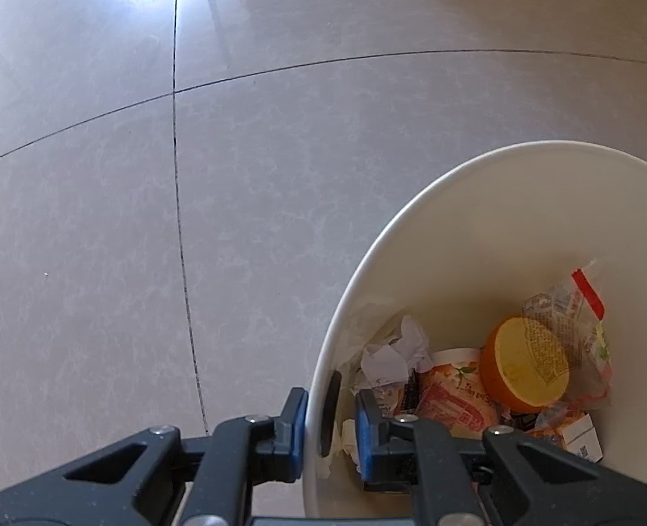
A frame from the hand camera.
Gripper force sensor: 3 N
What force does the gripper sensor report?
The gripper force sensor reports 3 N.
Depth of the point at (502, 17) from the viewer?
54.3 cm
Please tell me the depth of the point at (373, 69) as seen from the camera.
49.2 cm
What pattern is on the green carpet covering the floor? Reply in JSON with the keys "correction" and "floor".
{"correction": "The floor is not covered by a green carpet.", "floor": "grey tiles with thin dark seams"}
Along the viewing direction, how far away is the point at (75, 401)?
36.2 cm
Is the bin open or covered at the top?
The bin is open at the top.
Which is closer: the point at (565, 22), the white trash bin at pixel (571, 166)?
the white trash bin at pixel (571, 166)
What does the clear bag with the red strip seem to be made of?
Thin clear plastic
